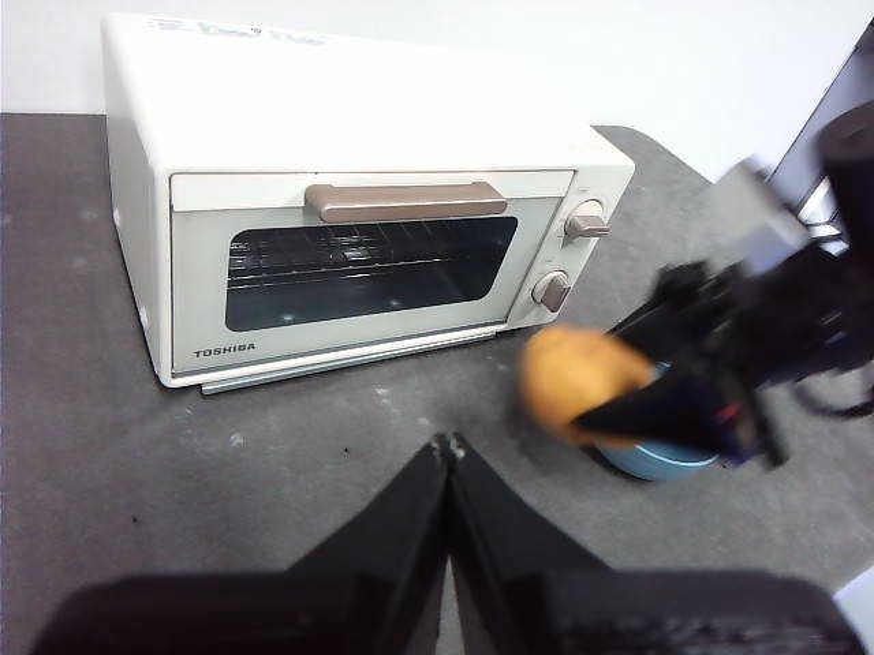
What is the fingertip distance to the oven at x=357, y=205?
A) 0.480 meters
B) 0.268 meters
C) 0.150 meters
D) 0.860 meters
B
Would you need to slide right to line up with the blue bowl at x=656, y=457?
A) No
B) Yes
B
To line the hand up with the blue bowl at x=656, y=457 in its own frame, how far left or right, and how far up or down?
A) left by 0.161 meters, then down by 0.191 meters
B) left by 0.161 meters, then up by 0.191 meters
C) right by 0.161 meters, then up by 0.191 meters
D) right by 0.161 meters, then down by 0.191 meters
D
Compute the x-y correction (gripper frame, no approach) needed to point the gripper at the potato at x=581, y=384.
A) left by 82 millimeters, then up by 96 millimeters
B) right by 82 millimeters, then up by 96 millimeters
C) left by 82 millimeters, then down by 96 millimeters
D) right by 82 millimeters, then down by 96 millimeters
D
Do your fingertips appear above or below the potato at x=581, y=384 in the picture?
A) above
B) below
B
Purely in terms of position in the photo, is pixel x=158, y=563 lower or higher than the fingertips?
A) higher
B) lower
B
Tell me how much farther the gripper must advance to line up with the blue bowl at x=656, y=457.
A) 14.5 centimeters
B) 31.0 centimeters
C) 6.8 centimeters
B
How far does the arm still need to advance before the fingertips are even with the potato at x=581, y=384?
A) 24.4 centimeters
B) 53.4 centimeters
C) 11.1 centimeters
A
